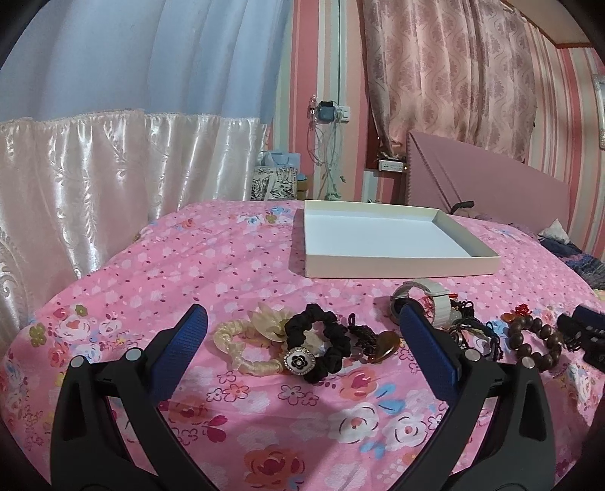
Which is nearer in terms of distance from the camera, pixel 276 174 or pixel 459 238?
pixel 459 238

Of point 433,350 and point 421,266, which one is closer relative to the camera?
point 433,350

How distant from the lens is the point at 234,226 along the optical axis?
1.402 ft

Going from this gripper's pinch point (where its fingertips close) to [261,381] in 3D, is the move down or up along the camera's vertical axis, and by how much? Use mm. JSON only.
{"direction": "down", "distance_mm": 78}

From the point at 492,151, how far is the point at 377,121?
919 mm

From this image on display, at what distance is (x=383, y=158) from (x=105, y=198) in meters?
1.334

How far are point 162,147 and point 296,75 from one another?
1.048 m

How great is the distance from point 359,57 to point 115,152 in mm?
1345

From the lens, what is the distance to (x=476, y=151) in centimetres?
111.1

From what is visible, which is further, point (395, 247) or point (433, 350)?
point (395, 247)

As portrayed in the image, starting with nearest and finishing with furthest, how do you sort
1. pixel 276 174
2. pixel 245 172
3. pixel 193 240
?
pixel 193 240 → pixel 245 172 → pixel 276 174

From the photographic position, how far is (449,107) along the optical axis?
1.055 m

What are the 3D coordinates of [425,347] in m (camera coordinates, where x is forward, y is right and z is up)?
(0.077, 0.049, -0.042)

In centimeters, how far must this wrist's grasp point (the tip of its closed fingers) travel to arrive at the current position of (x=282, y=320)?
8.5

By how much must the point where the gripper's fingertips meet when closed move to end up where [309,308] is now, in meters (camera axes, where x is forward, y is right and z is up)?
(0.077, 0.007, -0.025)

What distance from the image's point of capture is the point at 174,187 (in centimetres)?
51.9

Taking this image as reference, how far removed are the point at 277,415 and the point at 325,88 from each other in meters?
1.416

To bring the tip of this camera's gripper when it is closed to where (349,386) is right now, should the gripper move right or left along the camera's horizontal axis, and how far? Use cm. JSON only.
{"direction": "right", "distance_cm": 3.9}

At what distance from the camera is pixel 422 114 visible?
110.5cm

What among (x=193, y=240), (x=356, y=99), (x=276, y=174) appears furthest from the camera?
(x=356, y=99)

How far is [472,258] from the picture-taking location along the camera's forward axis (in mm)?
291

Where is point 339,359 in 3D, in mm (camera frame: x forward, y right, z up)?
(176, 32, -97)

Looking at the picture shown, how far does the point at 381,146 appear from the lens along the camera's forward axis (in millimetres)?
1234

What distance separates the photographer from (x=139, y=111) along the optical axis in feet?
0.950

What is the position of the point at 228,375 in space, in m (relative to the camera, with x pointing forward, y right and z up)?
(0.165, -0.060, -0.111)

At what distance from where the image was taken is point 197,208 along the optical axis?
1.739ft

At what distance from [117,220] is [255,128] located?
574mm
